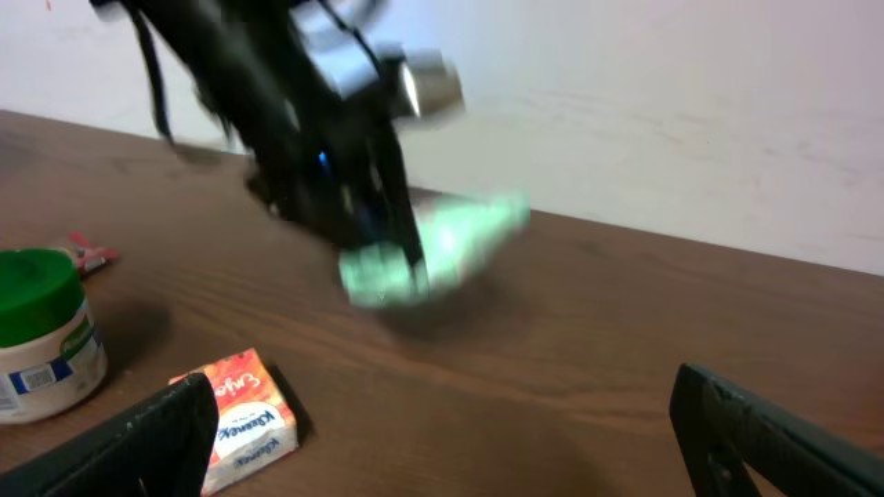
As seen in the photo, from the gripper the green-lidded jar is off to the left.
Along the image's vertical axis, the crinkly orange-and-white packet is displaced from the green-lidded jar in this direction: down.
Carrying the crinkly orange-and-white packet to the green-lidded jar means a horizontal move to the left in the frame.
